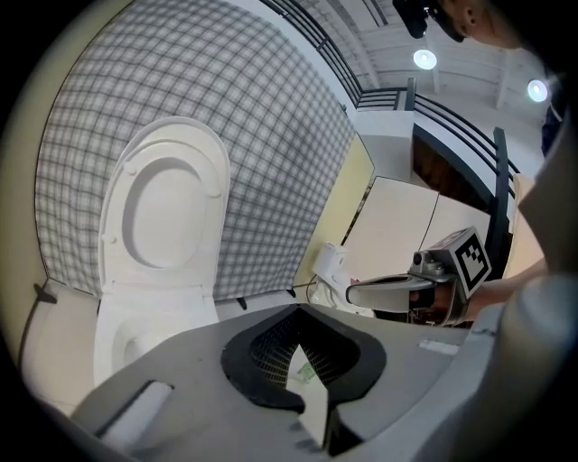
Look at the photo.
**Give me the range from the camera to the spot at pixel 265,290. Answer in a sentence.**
From where the picture was taken, the spot at pixel 265,290 is about 112.6 centimeters away.

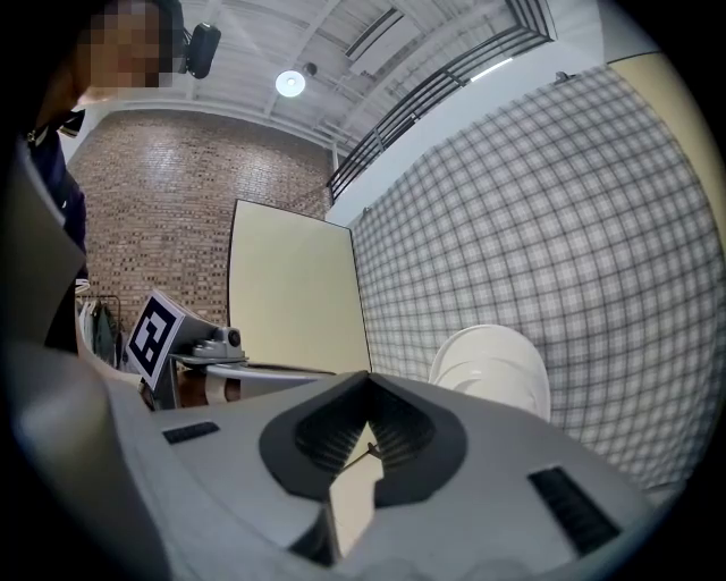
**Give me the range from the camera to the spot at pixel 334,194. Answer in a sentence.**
From where the picture was taken, the spot at pixel 334,194 is about 334.5 centimeters away.

